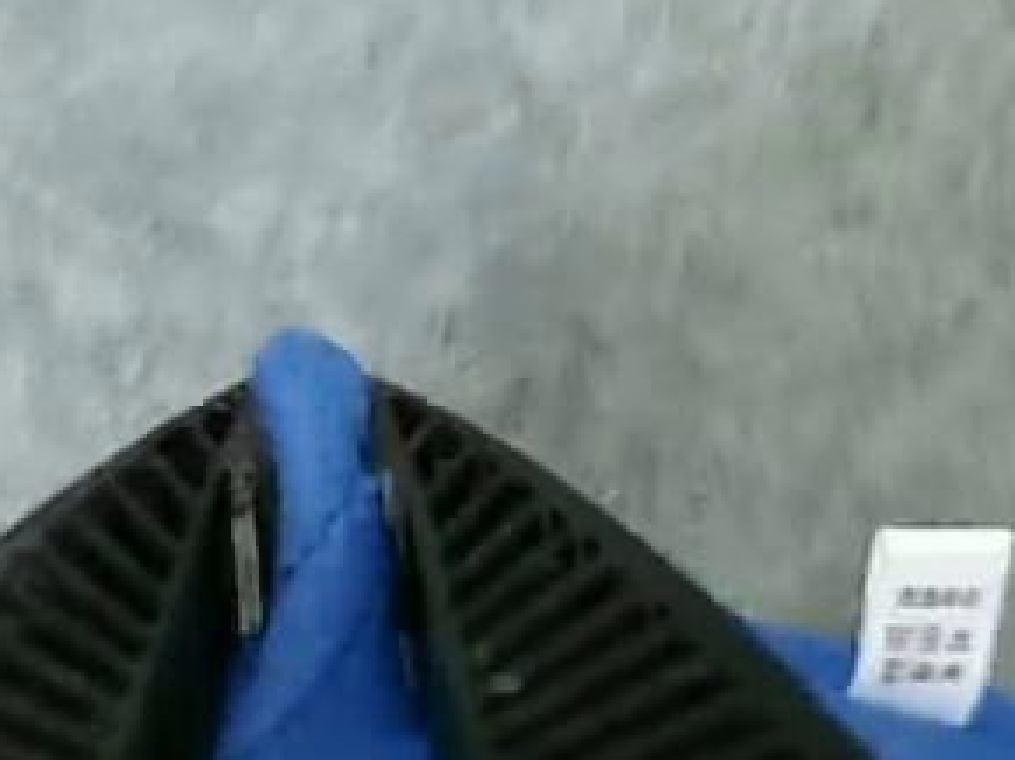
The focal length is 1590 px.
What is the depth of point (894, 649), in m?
0.175
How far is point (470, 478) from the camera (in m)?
0.120
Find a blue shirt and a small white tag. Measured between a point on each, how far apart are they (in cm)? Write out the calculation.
Blue shirt: at (327, 740), depth ≈ 12.4 cm
Small white tag: at (932, 607), depth ≈ 17.5 cm
Offset in the image plane ≈ 6.4 cm
Depth offset = 17.5 - 12.4 = 5.1 cm
Straight-line distance = √(offset in the image plane² + depth offset²) = √(6.4² + 5.1²) = 8.2 cm
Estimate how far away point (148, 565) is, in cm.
10.8
